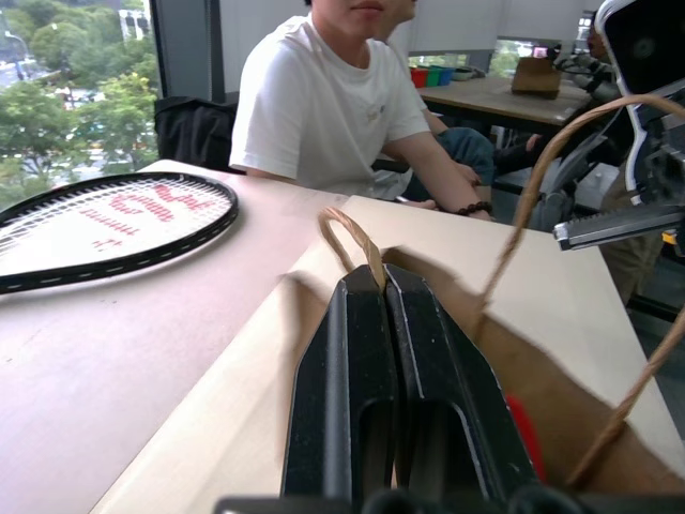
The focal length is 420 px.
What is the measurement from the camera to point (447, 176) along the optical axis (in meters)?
0.949

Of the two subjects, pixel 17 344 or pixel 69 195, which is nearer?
pixel 17 344

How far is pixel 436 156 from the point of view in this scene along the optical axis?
0.976 m

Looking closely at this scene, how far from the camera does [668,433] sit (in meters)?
0.311

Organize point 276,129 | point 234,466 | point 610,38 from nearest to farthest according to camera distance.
point 610,38 < point 234,466 < point 276,129

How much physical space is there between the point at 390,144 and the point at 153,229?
2.135 feet

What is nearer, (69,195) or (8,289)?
(8,289)

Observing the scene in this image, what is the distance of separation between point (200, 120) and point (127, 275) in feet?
1.815

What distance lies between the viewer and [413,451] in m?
0.065

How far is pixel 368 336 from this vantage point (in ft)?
0.223

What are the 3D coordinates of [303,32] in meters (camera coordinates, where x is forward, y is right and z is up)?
(0.771, -0.072, 0.419)

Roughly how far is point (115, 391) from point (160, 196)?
35.6 cm

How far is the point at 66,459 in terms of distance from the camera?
271 mm

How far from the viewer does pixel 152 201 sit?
586 millimetres

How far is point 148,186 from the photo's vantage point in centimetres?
63.2

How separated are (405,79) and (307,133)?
0.323 metres

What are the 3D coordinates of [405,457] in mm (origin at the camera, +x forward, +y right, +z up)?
(65, 10, -31)

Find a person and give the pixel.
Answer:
[332, 102]
